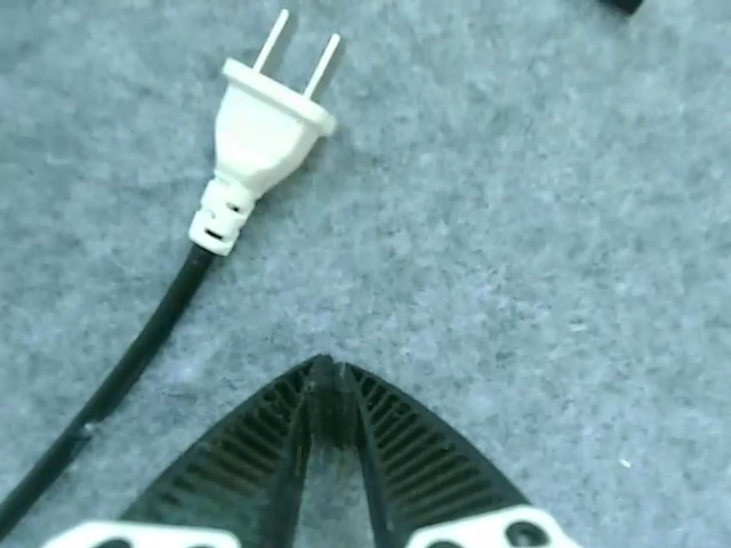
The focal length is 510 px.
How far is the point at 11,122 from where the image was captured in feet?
0.384

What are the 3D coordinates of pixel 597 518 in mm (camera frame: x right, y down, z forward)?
(51, 57, 121)

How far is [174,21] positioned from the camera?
0.118 m

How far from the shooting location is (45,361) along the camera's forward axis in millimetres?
117

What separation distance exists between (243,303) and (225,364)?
0.048 ft

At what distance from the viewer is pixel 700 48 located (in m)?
0.122

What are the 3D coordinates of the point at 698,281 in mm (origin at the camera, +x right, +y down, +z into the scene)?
(75, 2, 122)

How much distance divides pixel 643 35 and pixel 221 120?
0.099 m

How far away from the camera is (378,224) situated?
12.0 cm

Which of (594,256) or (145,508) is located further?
(594,256)

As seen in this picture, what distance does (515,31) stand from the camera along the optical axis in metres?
0.121

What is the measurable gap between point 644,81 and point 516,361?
0.072 meters

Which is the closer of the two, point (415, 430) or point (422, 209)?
point (415, 430)

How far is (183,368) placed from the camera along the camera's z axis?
0.388 feet

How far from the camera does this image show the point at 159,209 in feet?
0.386

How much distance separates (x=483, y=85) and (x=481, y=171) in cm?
2.0

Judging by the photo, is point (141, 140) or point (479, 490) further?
point (141, 140)

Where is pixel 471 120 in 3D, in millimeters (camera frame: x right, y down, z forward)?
(21, -36, 121)

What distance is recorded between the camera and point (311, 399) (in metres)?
0.106

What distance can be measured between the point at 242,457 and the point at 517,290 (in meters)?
0.070

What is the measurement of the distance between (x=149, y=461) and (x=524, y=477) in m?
0.086
